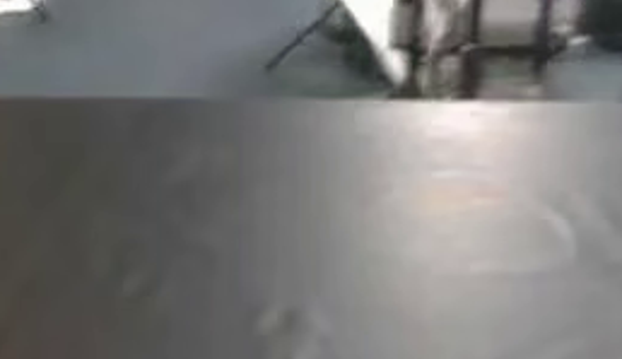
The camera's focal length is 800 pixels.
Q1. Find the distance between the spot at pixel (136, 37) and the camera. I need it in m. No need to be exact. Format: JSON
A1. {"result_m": 3.8}

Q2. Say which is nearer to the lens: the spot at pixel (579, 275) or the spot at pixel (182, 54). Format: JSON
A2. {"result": "spot at pixel (579, 275)"}

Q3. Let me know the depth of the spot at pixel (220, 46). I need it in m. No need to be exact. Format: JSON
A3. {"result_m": 3.6}

